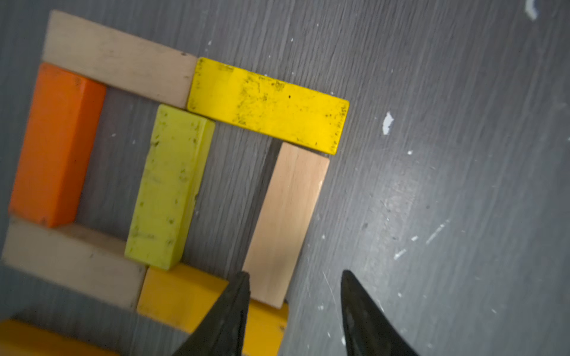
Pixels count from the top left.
Input: In the wrist-mounted camera's frame, is an up or a down shift needed to point at the yellow block at [236, 97]?
a) up
b) down
Output: a)
Input: In the wrist view, how should the gripper be shifted to sit in line with the orange block at [68, 95]?
a) 13.0 centimetres left, then 7.2 centimetres up
b) 13.0 centimetres right, then 7.2 centimetres up
c) 13.0 centimetres right, then 7.2 centimetres down
d) 13.0 centimetres left, then 7.2 centimetres down
Output: a)
Input: what's the side-to-side gap from the fingers to the yellow block at [236, 97]
a) 3.0 centimetres right
b) 3.0 centimetres left
Output: b)
